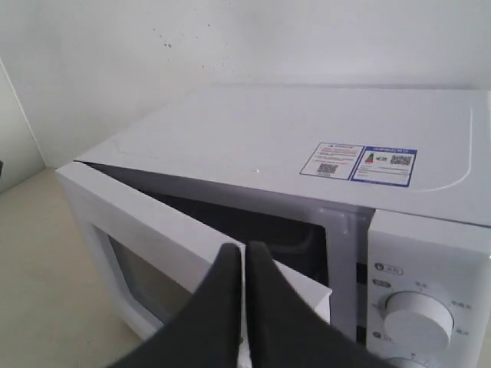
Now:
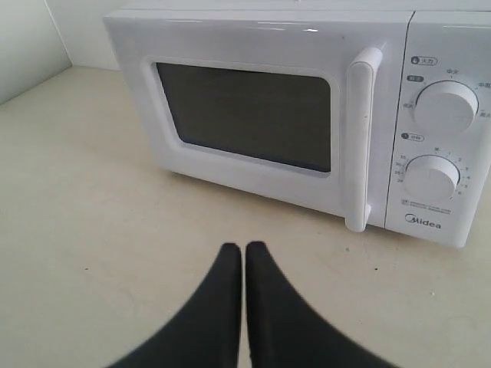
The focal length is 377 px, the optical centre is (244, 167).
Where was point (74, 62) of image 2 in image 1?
[48, 164]
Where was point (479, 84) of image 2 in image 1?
[452, 302]
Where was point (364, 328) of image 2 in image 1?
out of view
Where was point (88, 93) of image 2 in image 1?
[56, 205]
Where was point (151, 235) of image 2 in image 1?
out of view
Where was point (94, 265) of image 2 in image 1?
out of view
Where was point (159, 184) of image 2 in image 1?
[114, 334]
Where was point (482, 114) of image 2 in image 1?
[458, 331]
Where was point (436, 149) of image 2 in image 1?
[413, 354]
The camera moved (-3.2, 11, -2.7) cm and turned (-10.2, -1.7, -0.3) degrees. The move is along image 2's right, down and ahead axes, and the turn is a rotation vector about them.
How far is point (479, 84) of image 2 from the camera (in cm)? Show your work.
Same point in image 1: (452, 302)
Lens distortion: small
With the camera's turn undone = (452, 302) rotated by (10.2, 1.7, 0.3) degrees = (456, 233)
Disparity in y = 233 - 84 = 149 px
Pixels from centre = 233 - 167 = 66 px
Depth = (focal length * move down - pixels from centre * move ahead) / disparity = (377 * 11 - 66 * (-2.7)) / 149 = (4147 - (-178.2)) / 149 = 4325.2 / 149 = 29.0 cm
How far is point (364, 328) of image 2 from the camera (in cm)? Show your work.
Same point in image 1: out of view, so can't triangulate
Depth: about 37.5 cm
